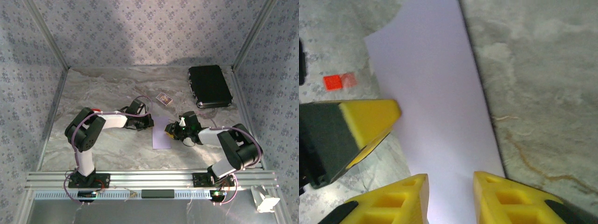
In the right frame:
Taken left-right from the claw, the small red block at [332, 82] is located 25.3 cm to the left.
The approach-axis offset between the TCP and the small red block at [332, 82] is 31.4 cm.
